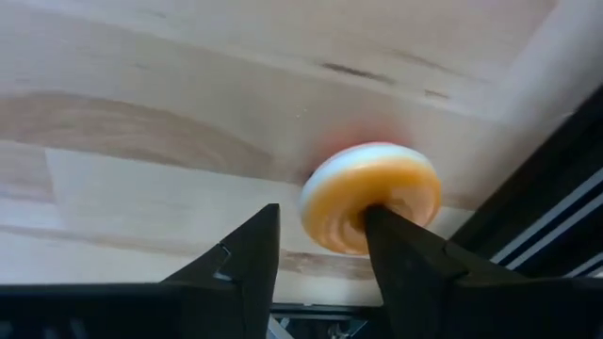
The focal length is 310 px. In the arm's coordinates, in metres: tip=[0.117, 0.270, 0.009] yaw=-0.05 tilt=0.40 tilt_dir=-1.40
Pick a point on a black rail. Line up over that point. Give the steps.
Black rail: pixel (556, 188)
Going straight down, the gripper lands at: (329, 219)
Gap right in the picture ≈ 0.098 m
Gap up in the picture ≈ -0.005 m, ignoring height (the point only appears above the landing spot because of the viewpoint)
Picture right, in the arm's axes = (cos(yaw), sin(yaw)) = (cos(-0.05), sin(-0.05)) = (0.999, -0.050)
Picture up, in the arm's axes = (-sin(yaw), cos(yaw)) = (0.050, 0.999)
Move = gap right × picture right + gap up × picture up = 0.098 × (0.999, -0.050) + (-0.005) × (0.050, 0.999) = (0.098, -0.010) m
Target = tip + move = (0.117, 0.270) + (0.098, -0.010) = (0.215, 0.260) m
Length of the move = √(0.098² + (-0.010)²) = 0.099 m
Already lined up (within 0.02 m)? 0.099 ≥ 0.02, so no
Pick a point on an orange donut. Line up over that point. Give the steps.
Orange donut: pixel (378, 192)
Going straight down, the gripper lands at: (329, 219)
Gap right in the picture ≈ 0.015 m
Gap up in the picture ≈ 0.013 m
Picture right, in the arm's axes = (cos(yaw), sin(yaw)) = (cos(-0.05), sin(-0.05)) = (0.999, -0.050)
Picture up, in the arm's axes = (-sin(yaw), cos(yaw)) = (0.050, 0.999)
Move = gap right × picture right + gap up × picture up = 0.015 × (0.999, -0.050) + 0.013 × (0.050, 0.999) = (0.016, 0.012) m
Target = tip + move = (0.117, 0.270) + (0.016, 0.012) = (0.133, 0.282) m
Length of the move = √(0.016² + 0.012²) = 0.02000 m
Already lined up (within 0.02 m)? 0.02000 ≥ 0.02, so no
